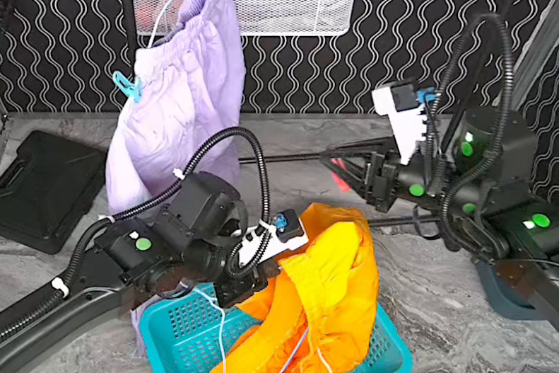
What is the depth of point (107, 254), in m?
0.530
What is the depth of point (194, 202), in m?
0.572
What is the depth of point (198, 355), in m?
0.883
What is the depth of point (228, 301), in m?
0.662
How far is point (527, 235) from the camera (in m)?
0.506
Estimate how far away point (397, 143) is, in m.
0.595
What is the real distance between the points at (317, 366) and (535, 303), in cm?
35.2
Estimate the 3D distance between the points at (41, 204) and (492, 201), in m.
0.778
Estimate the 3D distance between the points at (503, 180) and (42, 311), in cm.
45.8
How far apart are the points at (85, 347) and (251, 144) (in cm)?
51.1
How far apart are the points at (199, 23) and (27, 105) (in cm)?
69.7
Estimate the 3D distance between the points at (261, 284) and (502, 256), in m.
0.267
